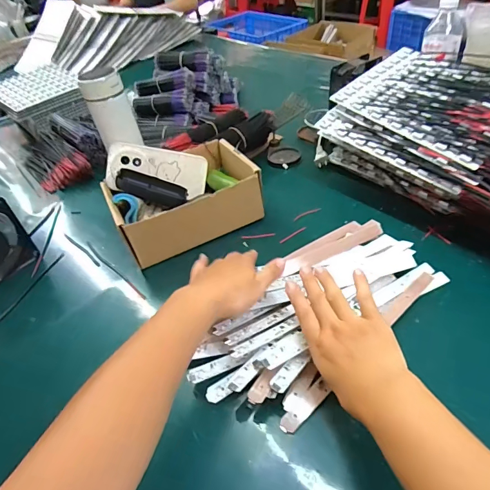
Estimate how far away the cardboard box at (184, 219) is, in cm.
62.3
